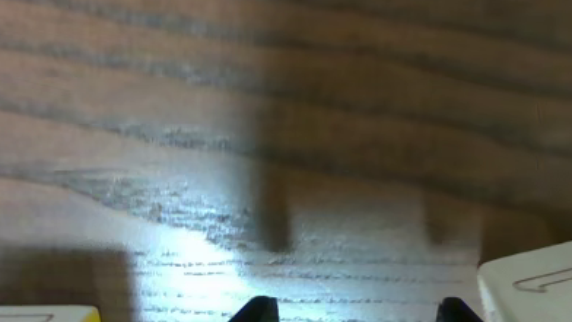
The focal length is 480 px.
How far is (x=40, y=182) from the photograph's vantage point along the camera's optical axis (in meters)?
0.113

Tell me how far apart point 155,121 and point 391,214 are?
5.6cm

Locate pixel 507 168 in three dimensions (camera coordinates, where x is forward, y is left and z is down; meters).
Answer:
(0.102, -0.050, 0.002)

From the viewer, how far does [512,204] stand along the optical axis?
10.4cm

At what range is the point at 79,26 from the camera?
104mm

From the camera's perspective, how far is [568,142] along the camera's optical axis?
9.9 cm

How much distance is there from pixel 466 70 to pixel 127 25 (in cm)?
7.2

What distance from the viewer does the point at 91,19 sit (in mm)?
104

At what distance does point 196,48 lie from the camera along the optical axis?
103 millimetres

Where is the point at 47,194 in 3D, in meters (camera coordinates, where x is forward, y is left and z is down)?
(0.114, 0.053, 0.007)

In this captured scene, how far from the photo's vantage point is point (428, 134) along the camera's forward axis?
10.2cm

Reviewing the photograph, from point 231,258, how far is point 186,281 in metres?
0.012

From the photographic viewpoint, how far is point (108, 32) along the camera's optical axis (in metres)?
0.104

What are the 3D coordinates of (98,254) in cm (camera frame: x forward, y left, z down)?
(11.6, 4.3, 2.1)

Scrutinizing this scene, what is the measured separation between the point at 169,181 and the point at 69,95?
2.8 cm

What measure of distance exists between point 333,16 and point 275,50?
1.4 centimetres

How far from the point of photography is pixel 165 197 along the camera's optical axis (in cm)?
11.1

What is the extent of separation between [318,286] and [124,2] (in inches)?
2.97
